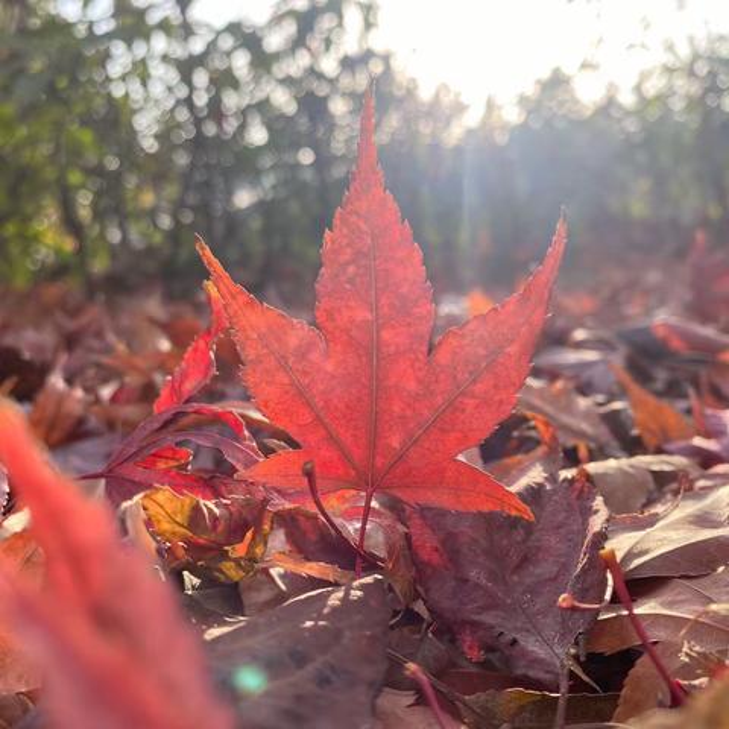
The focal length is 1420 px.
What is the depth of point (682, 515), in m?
0.27
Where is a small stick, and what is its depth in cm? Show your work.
Position in the image: (640, 626)
Endpoints: (602, 550), (681, 705)
Size in the image = √((681 - 602)² + (705 - 550)²) = 174 px
Actual size ≈ 2.6 cm
Depth = focal length × actual size / size in the image = 1420 × 2.6 / 174 = 21.2 cm
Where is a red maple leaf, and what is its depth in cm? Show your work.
Position in the image: (386, 363)
Endpoints: (365, 102), (456, 509)
Size in the image = √((456 - 365)² + (509 - 102)²) = 417 px
Actual size ≈ 6.8 cm
Depth = focal length × actual size / size in the image = 1420 × 6.8 / 417 = 23.2 cm
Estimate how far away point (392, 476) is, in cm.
23.8
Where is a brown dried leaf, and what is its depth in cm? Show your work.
Position in the image: (653, 415)
Endpoints: (612, 366), (676, 439)
Size in the image = √((676 - 612)² + (439 - 366)²) = 97 px
Actual size ≈ 2.5 cm
Depth = focal length × actual size / size in the image = 1420 × 2.5 / 97 = 36.6 cm
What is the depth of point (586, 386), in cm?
50.3
